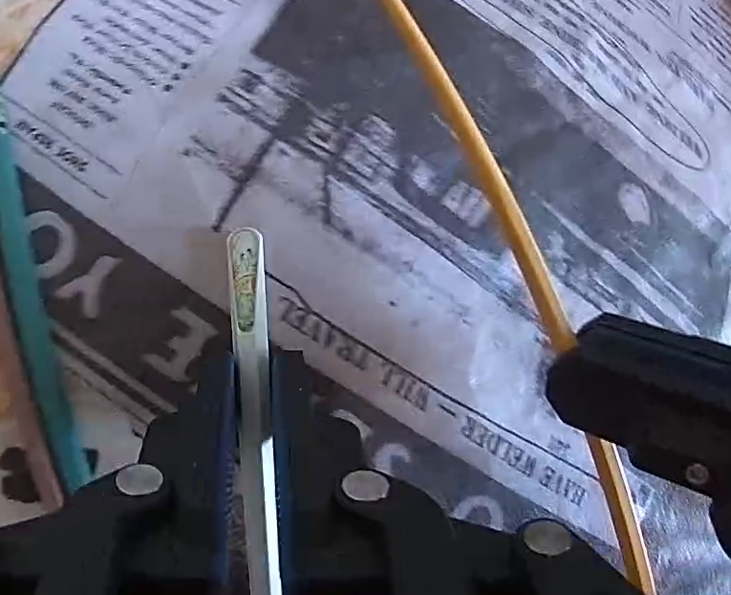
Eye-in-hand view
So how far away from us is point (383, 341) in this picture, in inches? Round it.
Approximately 5 in.
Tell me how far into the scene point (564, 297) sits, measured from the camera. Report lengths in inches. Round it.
Approximately 6 in.
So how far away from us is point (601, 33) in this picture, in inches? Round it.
Approximately 7 in.
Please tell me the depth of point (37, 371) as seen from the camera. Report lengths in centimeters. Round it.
Approximately 11 cm.
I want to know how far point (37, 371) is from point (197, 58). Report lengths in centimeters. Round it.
Approximately 9 cm.
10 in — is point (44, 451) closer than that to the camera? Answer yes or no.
Yes.
